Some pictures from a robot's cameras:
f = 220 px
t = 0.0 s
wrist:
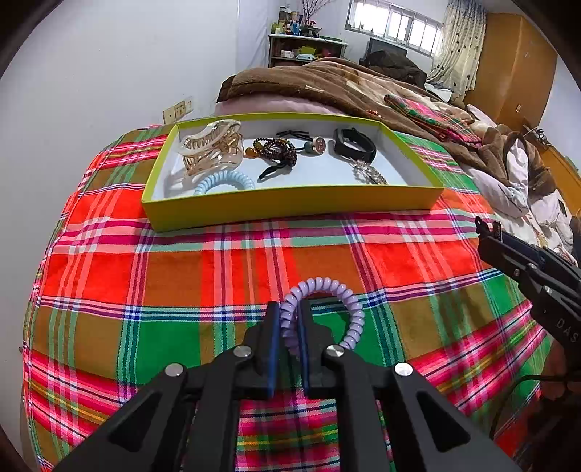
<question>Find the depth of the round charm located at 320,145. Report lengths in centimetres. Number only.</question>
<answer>23.2</answer>
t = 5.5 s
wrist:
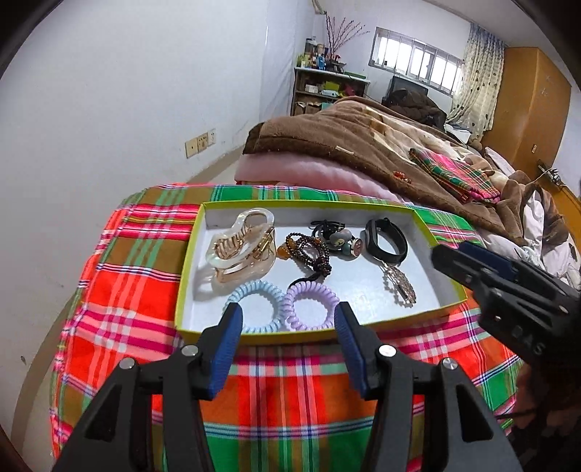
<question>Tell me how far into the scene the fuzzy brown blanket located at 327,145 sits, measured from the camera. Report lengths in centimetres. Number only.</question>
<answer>43.2</answer>
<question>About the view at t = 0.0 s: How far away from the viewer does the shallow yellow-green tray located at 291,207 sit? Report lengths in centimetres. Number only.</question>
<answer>16.9</answer>
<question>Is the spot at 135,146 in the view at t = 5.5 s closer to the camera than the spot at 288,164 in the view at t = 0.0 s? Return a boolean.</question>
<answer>false</answer>
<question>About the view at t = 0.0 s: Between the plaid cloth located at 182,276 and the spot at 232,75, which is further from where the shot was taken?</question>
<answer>spot at 232,75</answer>
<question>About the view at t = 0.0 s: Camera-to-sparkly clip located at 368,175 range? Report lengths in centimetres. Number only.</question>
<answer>22.3</answer>
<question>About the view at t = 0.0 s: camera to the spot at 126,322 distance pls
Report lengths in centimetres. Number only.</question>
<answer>11.4</answer>
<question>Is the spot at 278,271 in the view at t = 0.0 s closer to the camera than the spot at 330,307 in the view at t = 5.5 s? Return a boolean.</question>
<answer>true</answer>
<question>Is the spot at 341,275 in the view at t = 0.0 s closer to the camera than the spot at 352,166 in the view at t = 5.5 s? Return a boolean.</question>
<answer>true</answer>
